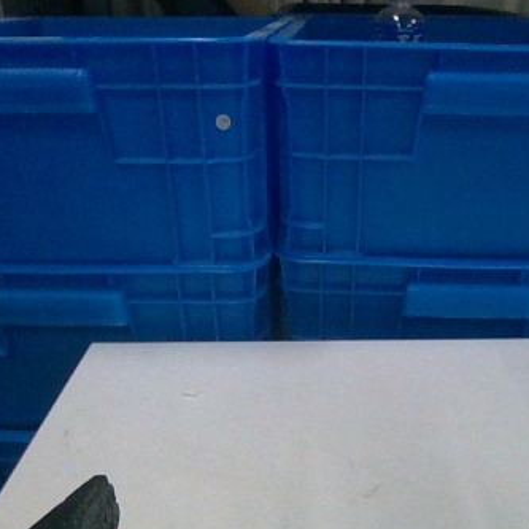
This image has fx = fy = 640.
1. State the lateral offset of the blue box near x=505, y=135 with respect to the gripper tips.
About 12.0cm to the right.
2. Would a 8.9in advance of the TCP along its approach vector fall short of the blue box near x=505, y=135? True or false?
True
